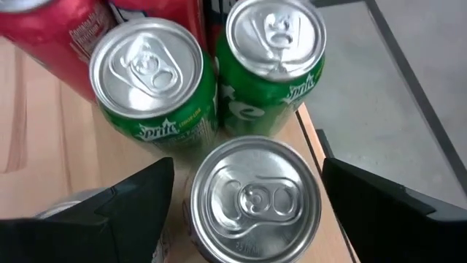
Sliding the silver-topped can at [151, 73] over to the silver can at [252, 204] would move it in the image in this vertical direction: down.
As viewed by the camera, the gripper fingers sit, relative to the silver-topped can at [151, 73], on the right.
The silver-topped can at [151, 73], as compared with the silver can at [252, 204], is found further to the left in the image.
